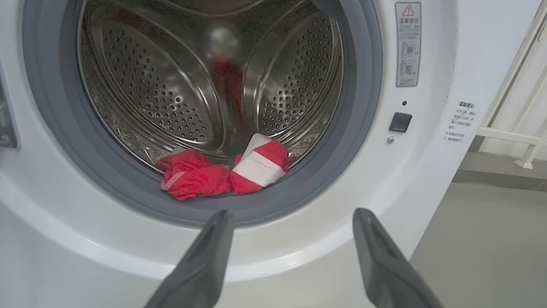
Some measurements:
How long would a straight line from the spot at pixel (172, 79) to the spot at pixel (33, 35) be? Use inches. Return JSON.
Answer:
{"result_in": 16.0}
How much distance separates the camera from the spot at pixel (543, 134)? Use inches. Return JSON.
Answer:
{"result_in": 57.9}
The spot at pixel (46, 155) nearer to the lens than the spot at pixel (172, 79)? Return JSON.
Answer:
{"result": true}
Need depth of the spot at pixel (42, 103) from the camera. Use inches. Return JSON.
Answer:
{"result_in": 11.5}
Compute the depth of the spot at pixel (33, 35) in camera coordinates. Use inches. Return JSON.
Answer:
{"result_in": 10.7}
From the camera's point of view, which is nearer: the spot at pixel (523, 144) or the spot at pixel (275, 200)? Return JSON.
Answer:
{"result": "spot at pixel (275, 200)"}
